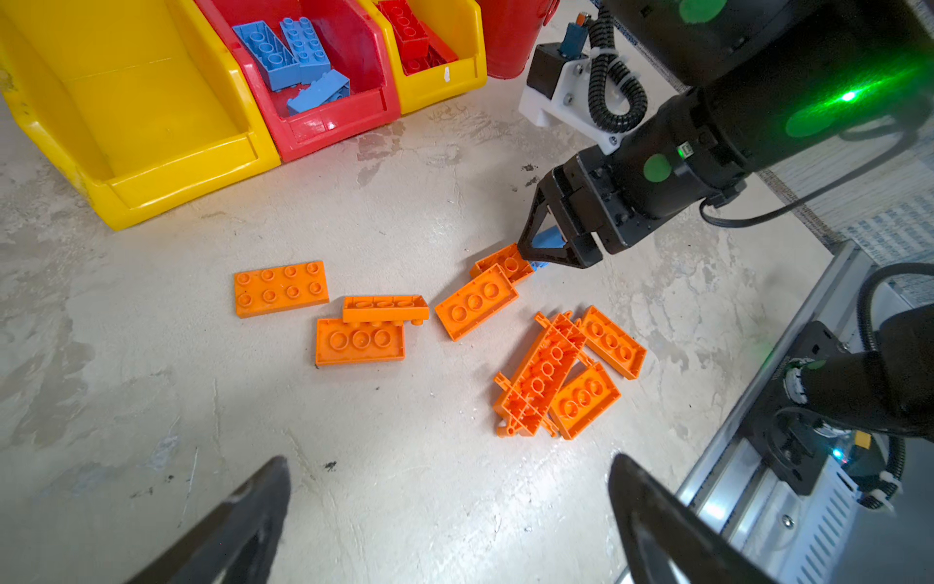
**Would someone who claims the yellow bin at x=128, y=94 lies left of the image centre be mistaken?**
No

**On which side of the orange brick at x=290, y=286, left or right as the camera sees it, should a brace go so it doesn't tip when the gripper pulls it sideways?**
Right

